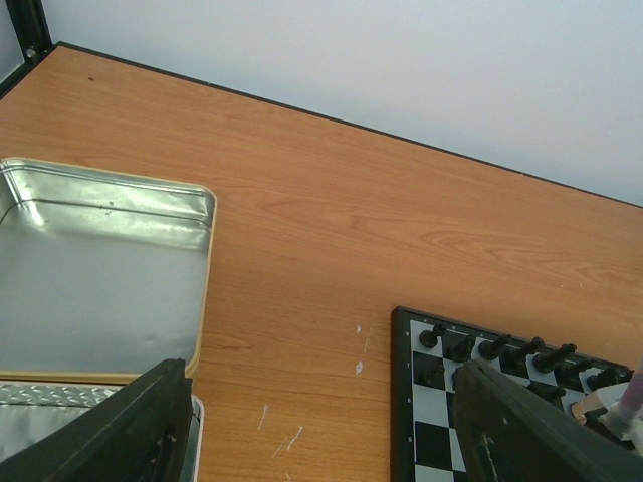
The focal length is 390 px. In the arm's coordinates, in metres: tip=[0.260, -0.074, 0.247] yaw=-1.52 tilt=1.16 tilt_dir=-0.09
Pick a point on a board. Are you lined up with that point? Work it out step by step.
Board: pixel (425, 446)
Going straight down, the gripper lands: below the picture
Error right in the picture ≈ 0.154 m
Error up in the picture ≈ 0.045 m
Picture right, in the arm's axes = (cos(yaw), sin(yaw)) = (cos(-1.52), sin(-1.52)) = (0.051, -0.999)
Picture up, in the arm's axes = (-sin(yaw), cos(yaw)) = (0.999, 0.051)
Move = error right · picture right + error up · picture up = 0.154 · (0.051, -0.999) + 0.045 · (0.999, 0.051) = (0.053, -0.152) m
New position = tip + move = (0.260, -0.074) + (0.053, -0.152) = (0.313, -0.226) m
Distance to move = √(0.053² + (-0.152)²) = 0.161 m
Lined up (within 0.02 m)? 0.161 ≥ 0.02, so no
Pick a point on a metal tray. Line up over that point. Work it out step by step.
Metal tray: pixel (105, 250)
Going straight down, the gripper lands: below the picture
Error right in the picture ≈ -0.138 m
Error up in the picture ≈ 0.193 m
Picture right, in the arm's axes = (cos(yaw), sin(yaw)) = (cos(-1.52), sin(-1.52)) = (0.051, -0.999)
Picture up, in the arm's axes = (-sin(yaw), cos(yaw)) = (0.999, 0.051)
Move = error right · picture right + error up · picture up = -0.138 · (0.051, -0.999) + 0.193 · (0.999, 0.051) = (0.186, 0.148) m
New position = tip + move = (0.260, -0.074) + (0.186, 0.148) = (0.446, 0.074) m
Distance to move = √(0.186² + 0.148²) = 0.238 m
Lined up to begin with (within 0.02 m)? 0.238 ≥ 0.02, so no
